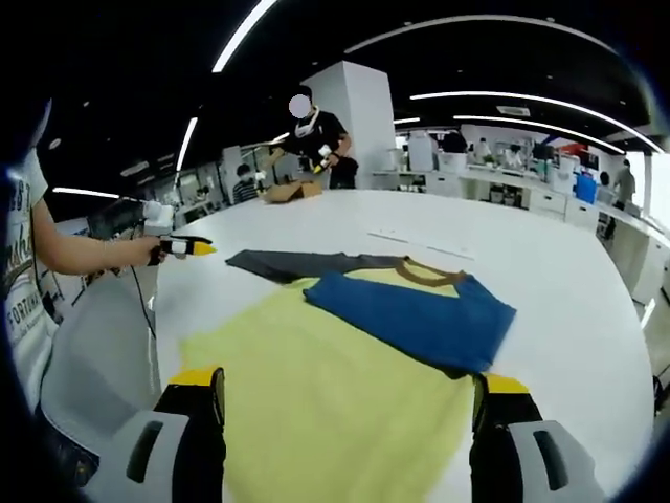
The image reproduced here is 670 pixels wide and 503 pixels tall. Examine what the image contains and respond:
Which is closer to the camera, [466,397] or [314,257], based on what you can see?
[466,397]

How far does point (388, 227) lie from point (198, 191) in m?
5.29

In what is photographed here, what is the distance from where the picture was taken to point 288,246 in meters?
0.59

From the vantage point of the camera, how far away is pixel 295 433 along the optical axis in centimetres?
16.4

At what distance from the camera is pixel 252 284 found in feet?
1.40

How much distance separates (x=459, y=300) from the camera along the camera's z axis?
299 mm

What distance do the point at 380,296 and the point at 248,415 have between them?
0.25 metres

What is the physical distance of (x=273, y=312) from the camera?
1.095 feet

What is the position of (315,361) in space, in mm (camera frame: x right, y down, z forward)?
(-36, 107, 245)

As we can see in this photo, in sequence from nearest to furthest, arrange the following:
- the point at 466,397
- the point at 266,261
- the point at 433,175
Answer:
the point at 466,397 < the point at 266,261 < the point at 433,175

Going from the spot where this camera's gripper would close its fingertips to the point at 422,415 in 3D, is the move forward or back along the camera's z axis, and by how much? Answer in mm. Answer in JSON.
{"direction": "forward", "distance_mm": 38}

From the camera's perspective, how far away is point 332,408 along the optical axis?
188 millimetres

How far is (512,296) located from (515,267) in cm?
11.2

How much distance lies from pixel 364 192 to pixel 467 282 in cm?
102.6

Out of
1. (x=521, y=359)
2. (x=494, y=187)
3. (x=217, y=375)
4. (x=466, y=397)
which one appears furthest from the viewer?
(x=494, y=187)

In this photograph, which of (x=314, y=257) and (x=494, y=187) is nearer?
(x=314, y=257)

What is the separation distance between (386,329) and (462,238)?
379 mm

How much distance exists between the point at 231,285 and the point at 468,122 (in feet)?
22.58

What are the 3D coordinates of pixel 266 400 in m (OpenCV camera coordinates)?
(-0.085, 0.140, 0.198)

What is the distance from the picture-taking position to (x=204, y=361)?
247 millimetres

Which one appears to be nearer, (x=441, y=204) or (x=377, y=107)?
(x=441, y=204)

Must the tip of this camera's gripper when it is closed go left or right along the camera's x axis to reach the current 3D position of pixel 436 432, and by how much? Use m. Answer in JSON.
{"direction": "right", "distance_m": 0.068}

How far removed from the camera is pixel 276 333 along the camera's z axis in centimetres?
29.2

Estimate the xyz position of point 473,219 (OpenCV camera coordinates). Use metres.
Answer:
(0.422, -0.167, 0.635)

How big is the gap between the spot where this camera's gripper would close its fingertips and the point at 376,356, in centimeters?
12.3

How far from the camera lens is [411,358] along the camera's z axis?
231mm

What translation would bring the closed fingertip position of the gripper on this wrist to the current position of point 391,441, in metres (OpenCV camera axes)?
(0.028, 0.094, 0.020)
